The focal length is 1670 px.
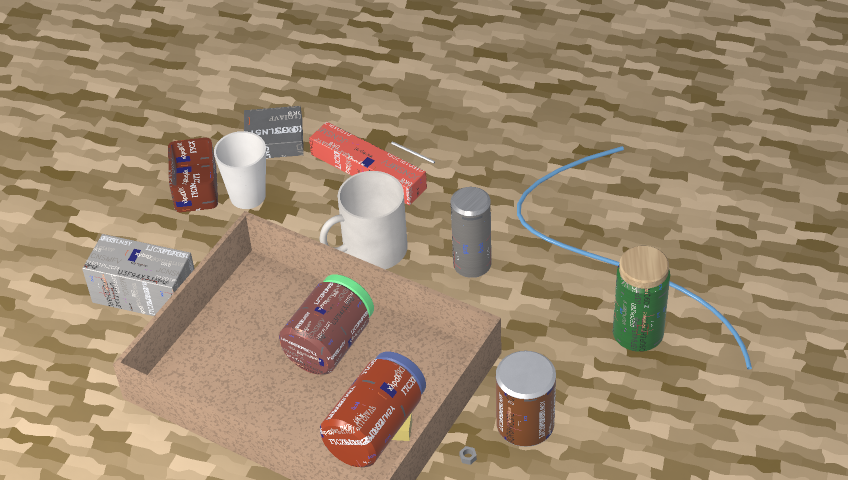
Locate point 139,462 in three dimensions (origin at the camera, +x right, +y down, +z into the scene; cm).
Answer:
(-36.1, 28.2, 211.8)

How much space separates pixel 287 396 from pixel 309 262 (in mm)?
209

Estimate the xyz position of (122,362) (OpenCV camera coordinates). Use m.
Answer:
(-0.386, 0.157, 2.136)

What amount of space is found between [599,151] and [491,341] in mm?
429

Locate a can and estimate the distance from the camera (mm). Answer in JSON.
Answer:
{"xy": [525, 398], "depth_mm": 2029}

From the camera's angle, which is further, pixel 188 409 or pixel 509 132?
pixel 509 132

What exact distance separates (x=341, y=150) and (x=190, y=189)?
0.225 metres

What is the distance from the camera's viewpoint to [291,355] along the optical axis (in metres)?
2.184

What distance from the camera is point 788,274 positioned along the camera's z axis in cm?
228.0

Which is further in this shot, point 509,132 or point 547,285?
point 509,132

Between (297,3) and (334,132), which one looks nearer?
(334,132)

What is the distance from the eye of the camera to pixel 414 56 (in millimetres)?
2603

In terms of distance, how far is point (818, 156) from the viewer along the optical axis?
95.49 inches

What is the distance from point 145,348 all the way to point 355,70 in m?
0.631

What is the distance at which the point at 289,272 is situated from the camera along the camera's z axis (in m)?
2.315

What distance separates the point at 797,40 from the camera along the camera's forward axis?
102.05 inches

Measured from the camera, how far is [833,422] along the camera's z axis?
6.942ft

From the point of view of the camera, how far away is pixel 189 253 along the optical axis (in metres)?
2.251
